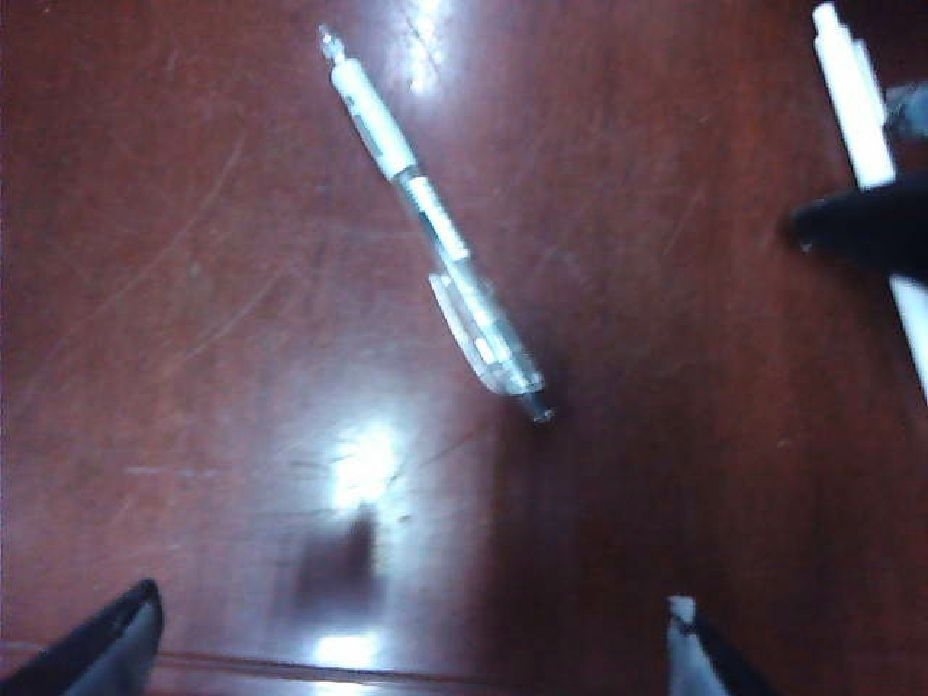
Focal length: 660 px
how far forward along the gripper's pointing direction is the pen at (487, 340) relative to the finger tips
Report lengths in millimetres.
109 mm
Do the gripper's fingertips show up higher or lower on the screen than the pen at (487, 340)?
Lower
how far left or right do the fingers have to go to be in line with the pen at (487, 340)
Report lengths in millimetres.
Right by 12 mm
